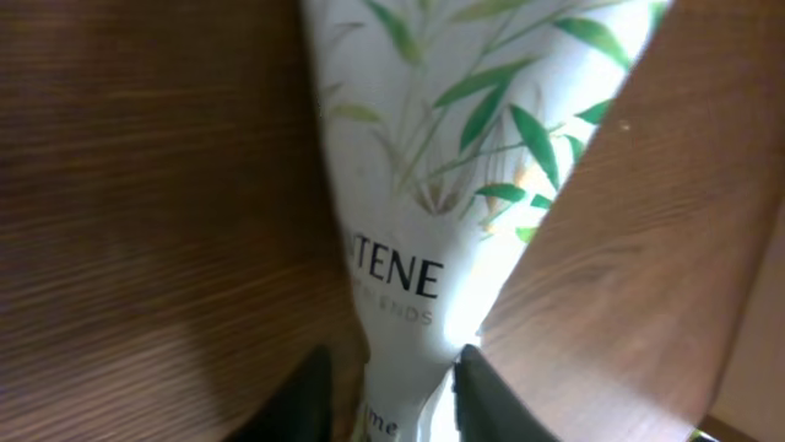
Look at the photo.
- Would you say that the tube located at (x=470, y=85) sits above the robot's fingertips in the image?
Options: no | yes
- yes
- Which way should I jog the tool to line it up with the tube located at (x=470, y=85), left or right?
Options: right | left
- right
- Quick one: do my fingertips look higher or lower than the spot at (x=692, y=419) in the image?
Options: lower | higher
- higher
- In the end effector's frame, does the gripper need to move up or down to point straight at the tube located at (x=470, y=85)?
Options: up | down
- up
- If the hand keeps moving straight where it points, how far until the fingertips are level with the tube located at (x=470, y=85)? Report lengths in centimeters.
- 0.8 cm
